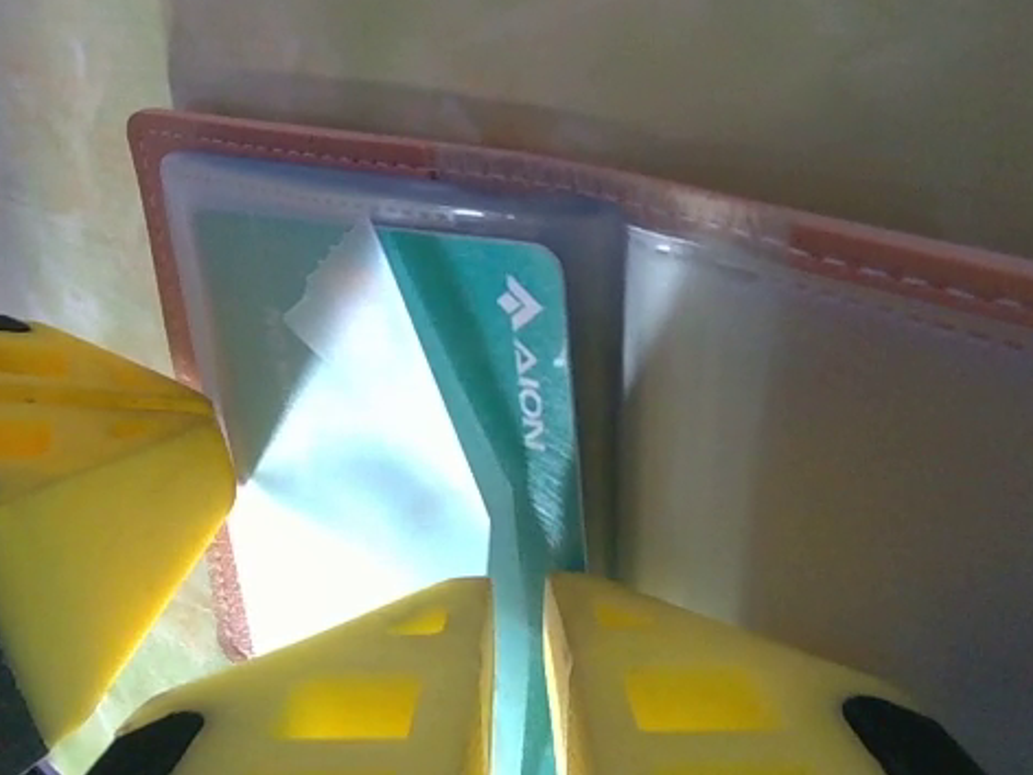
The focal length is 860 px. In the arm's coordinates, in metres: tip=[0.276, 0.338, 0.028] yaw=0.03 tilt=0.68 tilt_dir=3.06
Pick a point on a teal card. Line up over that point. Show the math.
Teal card: pixel (506, 342)
Spot straight below the gripper: (567, 575)
Gap right in the image ~ -0.006 m
Gap up in the image ~ 0.028 m
Image right, in the arm's axes = (cos(yaw), sin(yaw)) = (cos(0.03), sin(0.03)) = (1.000, 0.030)
Image up, in the arm's axes = (-sin(yaw), cos(yaw)) = (-0.030, 1.000)
Move = gap right * image right + gap up * image up = -0.006 * (1.000, 0.030) + 0.028 * (-0.030, 1.000) = (-0.007, 0.028) m
Target = tip + move = (0.276, 0.338) + (-0.007, 0.028) = (0.269, 0.366) m
Distance to move = sqrt((-0.007)**2 + 0.028**2) = 0.029 m
Lined up already (within 0.02 m)? 0.029 >= 0.02, so no
